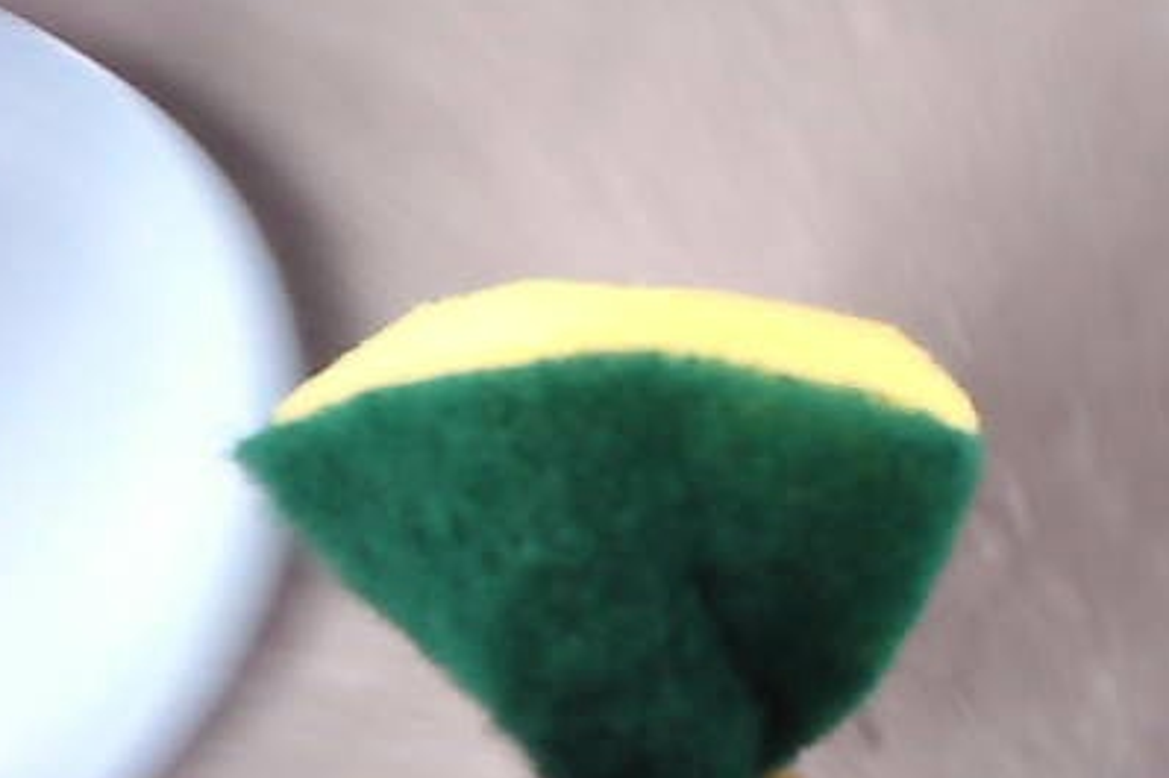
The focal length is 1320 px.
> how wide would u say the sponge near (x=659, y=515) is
roughly 46 millimeters
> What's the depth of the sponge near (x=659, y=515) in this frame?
roughly 97 millimeters
